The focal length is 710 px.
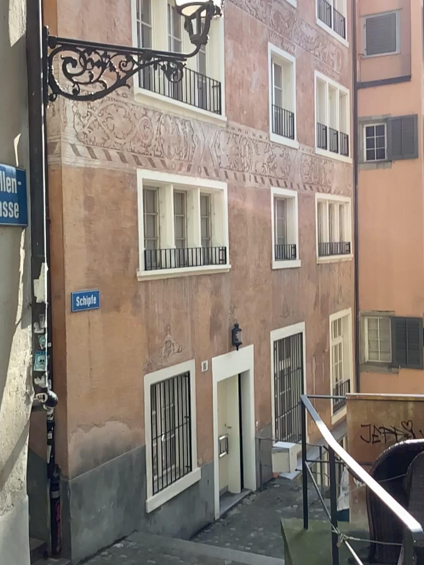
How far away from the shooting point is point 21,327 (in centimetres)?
377

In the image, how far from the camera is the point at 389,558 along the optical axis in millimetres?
4145

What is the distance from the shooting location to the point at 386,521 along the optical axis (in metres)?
4.23

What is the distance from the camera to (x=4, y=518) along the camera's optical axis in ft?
12.1

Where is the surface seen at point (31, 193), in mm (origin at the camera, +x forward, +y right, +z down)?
(3753, -952, -470)

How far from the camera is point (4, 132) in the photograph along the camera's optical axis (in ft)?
11.7

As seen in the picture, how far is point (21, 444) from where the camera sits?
381 cm

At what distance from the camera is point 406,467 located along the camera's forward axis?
349 cm

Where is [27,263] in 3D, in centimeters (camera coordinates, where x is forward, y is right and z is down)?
(380, -98, -10)

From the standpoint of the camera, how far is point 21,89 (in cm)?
372

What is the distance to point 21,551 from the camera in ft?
12.6
